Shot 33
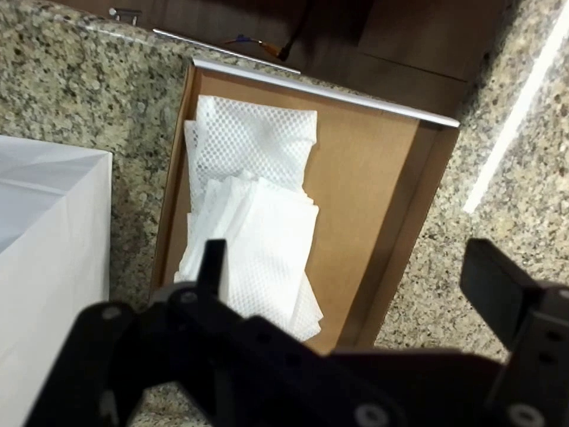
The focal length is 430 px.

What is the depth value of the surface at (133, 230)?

Measured from the camera, the surface at (133, 230) is 57.7 centimeters away.

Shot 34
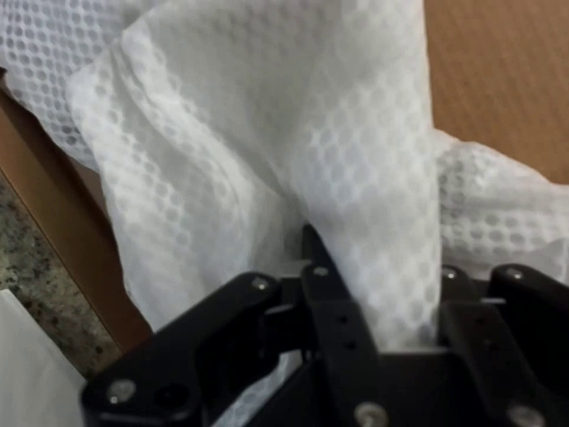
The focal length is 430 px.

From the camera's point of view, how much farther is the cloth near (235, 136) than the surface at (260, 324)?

The extra depth of the cloth near (235, 136) over the surface at (260, 324) is 3.9 centimeters.

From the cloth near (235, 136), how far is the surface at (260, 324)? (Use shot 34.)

The cloth near (235, 136) and the surface at (260, 324) are 7.1 centimeters apart.

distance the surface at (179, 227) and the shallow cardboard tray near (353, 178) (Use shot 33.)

Going straight from the surface at (179, 227) to the shallow cardboard tray near (353, 178) covers 24.0 centimeters.

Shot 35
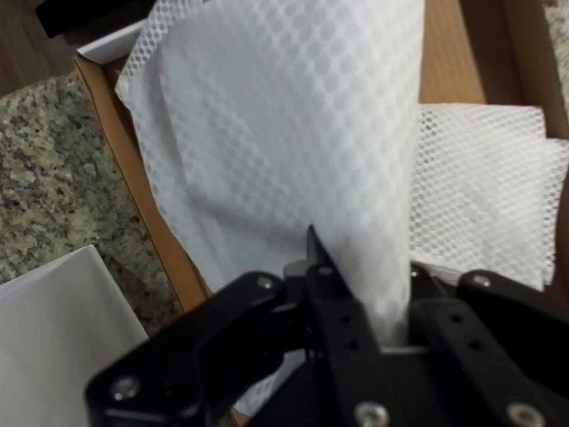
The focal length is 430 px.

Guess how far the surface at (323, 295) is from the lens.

Measured from the camera, the surface at (323, 295) is 11.3 centimeters away.

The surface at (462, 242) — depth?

Seen from the camera, the surface at (462, 242) lies at a depth of 30.2 centimeters.

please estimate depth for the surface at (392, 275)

Along the camera's viewing axis, the surface at (392, 275) is 12.0 centimeters out.

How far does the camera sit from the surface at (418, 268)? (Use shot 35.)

Measured from the camera, the surface at (418, 268) is 13.2 centimeters away.

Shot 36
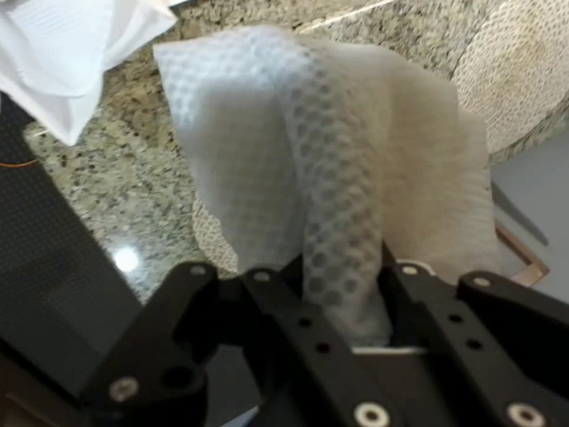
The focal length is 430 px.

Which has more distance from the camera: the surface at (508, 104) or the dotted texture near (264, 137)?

Between the dotted texture near (264, 137) and the surface at (508, 104), the one lying at greater depth is the surface at (508, 104).

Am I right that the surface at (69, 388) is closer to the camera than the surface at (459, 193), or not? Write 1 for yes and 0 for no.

0

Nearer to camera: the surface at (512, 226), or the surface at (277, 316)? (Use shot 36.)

In the comparison between the surface at (512, 226) and the surface at (277, 316), the closer to the camera is the surface at (277, 316).

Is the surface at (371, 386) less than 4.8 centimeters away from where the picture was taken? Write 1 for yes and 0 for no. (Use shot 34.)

0

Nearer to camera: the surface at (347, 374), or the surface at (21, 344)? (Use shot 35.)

Of the surface at (347, 374) and the surface at (21, 344), the shallower in depth is the surface at (347, 374).

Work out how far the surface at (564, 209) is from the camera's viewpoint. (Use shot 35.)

From where the picture was taken, the surface at (564, 209) is about 37.4 centimeters away.

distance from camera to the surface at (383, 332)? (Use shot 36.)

The camera is separated from the surface at (383, 332) by 13.1 centimeters.

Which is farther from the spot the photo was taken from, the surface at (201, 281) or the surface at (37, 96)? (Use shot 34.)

Between the surface at (201, 281) and the surface at (37, 96), the one lying at greater depth is the surface at (37, 96).

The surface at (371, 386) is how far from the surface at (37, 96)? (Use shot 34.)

A straight line from the surface at (37, 96) to the surface at (371, 386) would be 19.7 centimeters long.

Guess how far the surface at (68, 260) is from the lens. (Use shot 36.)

The surface at (68, 260) lies at roughly 177.8 centimeters from the camera.

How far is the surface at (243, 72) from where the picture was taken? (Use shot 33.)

The camera is separated from the surface at (243, 72) by 47.7 centimeters.

